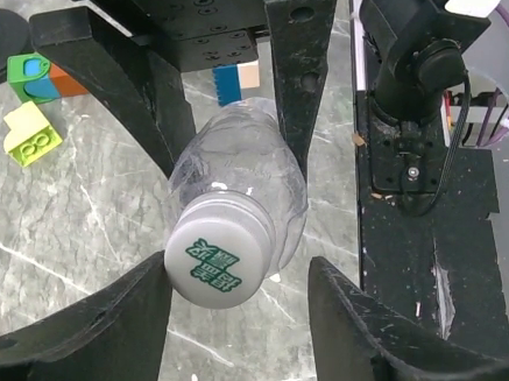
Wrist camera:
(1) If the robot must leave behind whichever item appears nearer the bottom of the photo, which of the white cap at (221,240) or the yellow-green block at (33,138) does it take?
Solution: the yellow-green block
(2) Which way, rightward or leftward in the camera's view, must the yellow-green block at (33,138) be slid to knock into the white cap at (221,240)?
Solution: rightward
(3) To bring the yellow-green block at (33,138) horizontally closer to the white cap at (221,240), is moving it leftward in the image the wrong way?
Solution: yes
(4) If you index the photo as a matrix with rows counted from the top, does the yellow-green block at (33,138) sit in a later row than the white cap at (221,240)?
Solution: no
